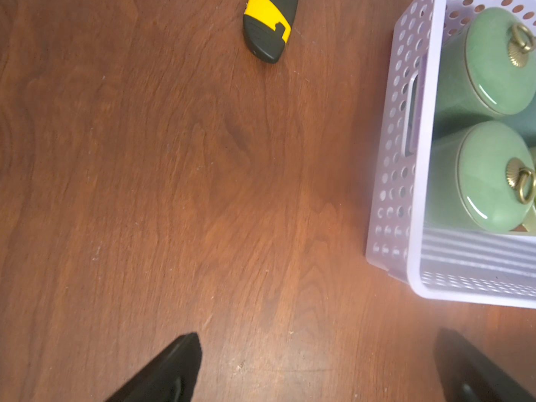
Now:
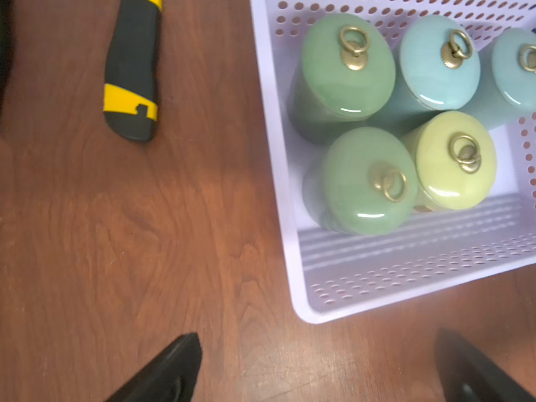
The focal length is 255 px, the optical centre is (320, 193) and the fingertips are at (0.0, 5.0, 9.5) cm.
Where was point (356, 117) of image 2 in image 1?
[497, 112]
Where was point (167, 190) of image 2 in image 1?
[271, 118]
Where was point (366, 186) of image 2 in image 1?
[502, 177]
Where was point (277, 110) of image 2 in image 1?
[435, 76]
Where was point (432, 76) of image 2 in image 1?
out of view
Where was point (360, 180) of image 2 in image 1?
[497, 169]
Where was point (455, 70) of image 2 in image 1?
out of view
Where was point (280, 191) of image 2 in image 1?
[421, 153]
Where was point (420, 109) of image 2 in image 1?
out of view
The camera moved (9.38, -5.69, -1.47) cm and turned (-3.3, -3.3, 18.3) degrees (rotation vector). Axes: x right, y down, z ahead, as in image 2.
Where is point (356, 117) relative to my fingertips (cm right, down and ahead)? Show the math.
Same point in image 1: (497, 112)
Lens distortion: small
Without the rotation = (497, 112) rotated by (3.3, 3.3, -18.3) degrees = (485, 34)
Disparity in x = 485 − 356 = 129 px
Pixels from centre = 485 − 320 = 165 px
Depth = (focal length × move right − pixels from centre × move ahead) / disparity = (255 × 9.38 − 165 × (-1.47)) / 129 = (2391.9 − (-242.55)) / 129 = 2634.45 / 129 = 20.4 cm
Right of the camera ≈ 2.9 cm
Down from the camera ≈ -5.7 cm
From the fingertips = (right, down, depth) − fingertips = (2.9, -5.7, 20.4) − (0.0, 5.0, 9.5) = (2.9, -10.7, 10.9) cm
Is that point where the fingertips would close? no
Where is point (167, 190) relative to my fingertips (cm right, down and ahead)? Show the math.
Same point in image 1: (271, 118)
Lens distortion: small
Without the rotation = (271, 118) rotated by (3.3, 3.3, -18.3) degrees = (262, 120)
Disparity in x = 262 − 167 = 95 px
Pixels from centre = 262 − 320 = -58 px
Depth = (focal length × move right − pixels from centre × move ahead) / disparity = (255 × 9.38 − (-58) × (-1.47)) / 95 = (2391.9 − 85.26) / 95 = 2306.64 / 95 = 24.3 cm
Right of the camera = (x − centre x) × depth / focal length = (167 − 320) × 24.3 / 255 = -14.6 cm
Down from the camera = (y − centre y) × depth / focal length = (190 − 193) × 24.3 / 255 = -0.3 cm
From the fingertips = (right, down, depth) − fingertips = (-14.6, -0.3, 24.3) − (0.0, 5.0, 9.5) = (-14.6, -5.3, 14.8) cm
Is that point where the fingertips would close? no
